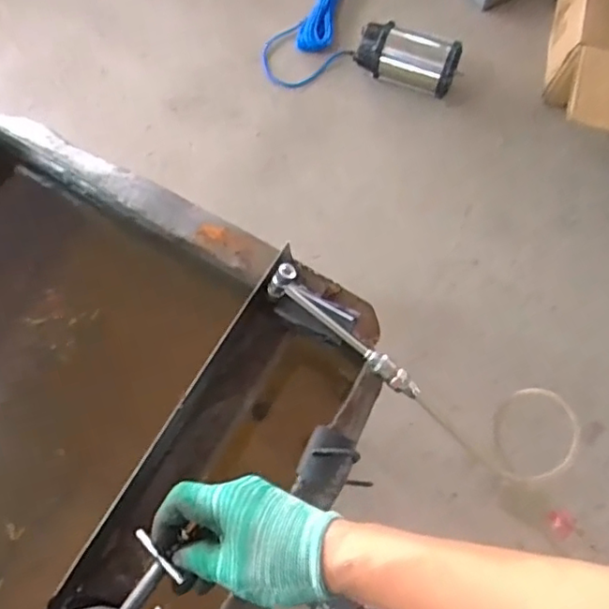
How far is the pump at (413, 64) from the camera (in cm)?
149.9
